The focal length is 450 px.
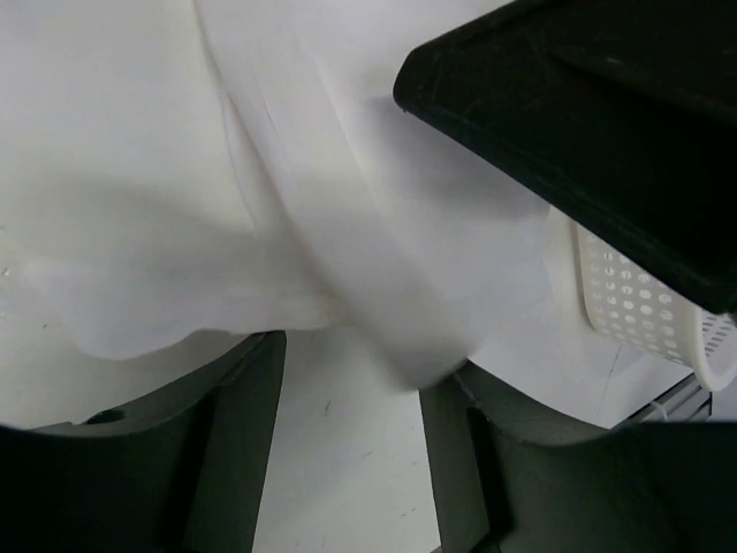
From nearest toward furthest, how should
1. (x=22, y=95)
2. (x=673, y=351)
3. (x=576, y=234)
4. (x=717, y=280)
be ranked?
(x=717, y=280) → (x=22, y=95) → (x=673, y=351) → (x=576, y=234)

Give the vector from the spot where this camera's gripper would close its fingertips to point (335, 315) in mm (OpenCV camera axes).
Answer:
(-8, -2, 48)

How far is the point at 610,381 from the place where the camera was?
1.331ft

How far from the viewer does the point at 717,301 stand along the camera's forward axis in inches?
2.53

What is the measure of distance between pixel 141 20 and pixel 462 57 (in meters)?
0.12

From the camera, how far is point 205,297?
0.17m

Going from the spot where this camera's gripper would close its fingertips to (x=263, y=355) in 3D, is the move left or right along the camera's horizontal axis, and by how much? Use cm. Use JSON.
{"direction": "left", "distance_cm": 2.2}

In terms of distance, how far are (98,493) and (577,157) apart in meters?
0.09

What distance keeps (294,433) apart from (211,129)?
131 millimetres

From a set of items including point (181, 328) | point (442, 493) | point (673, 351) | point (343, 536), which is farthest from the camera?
point (673, 351)

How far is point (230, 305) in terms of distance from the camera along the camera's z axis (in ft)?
0.58

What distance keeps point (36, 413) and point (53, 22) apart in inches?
4.78

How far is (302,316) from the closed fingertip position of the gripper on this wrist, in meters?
0.05

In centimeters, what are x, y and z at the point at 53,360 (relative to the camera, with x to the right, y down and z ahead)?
(-10.0, 2.6, 14.3)

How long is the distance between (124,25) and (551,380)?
33.1 cm

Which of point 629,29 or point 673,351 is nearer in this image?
point 629,29

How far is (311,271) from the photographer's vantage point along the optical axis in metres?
0.18

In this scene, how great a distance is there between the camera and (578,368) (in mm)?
363

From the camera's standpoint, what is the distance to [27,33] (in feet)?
0.44

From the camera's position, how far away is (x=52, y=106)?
0.14m

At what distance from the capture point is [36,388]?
0.461 ft

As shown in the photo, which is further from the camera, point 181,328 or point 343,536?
point 343,536

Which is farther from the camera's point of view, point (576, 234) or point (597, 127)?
point (576, 234)

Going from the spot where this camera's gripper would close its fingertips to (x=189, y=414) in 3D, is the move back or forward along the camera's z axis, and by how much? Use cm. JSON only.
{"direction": "back", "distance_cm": 7.3}

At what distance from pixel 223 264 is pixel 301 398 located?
7.0 centimetres

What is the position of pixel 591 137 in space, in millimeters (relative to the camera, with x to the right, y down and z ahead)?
(39, -25, 77)

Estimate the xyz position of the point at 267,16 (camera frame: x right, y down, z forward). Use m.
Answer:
(-0.034, -0.089, 0.152)
